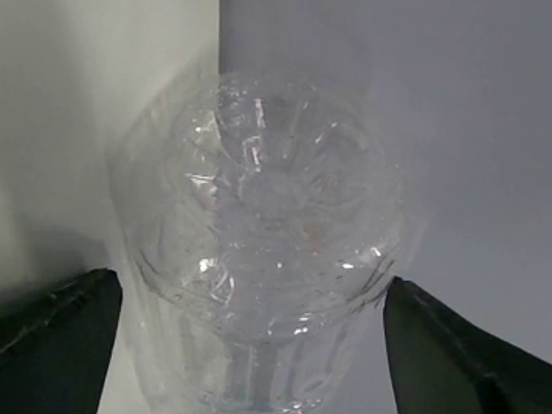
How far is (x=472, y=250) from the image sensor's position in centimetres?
16.4

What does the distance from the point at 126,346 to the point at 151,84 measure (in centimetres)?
9.1

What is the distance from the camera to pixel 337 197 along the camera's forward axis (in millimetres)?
165

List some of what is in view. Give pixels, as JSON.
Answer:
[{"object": "wall bottle", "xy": [258, 227]}]

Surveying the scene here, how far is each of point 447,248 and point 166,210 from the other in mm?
77

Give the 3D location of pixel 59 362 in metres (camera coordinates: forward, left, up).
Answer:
(0.110, 0.039, -0.028)

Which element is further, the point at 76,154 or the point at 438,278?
the point at 438,278

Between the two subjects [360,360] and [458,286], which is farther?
[360,360]

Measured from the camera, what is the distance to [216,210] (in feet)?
0.537

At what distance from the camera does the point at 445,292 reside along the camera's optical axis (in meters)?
0.183

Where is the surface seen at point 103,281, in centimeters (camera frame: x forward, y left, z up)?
(13.8, 3.9, -1.7)

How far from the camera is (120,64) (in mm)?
120

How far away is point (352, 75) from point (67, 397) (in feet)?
0.303

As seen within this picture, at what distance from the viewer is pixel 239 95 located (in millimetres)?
156

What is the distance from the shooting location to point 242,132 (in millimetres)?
159

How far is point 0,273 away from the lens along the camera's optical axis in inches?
4.56

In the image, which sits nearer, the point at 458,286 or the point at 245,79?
the point at 245,79
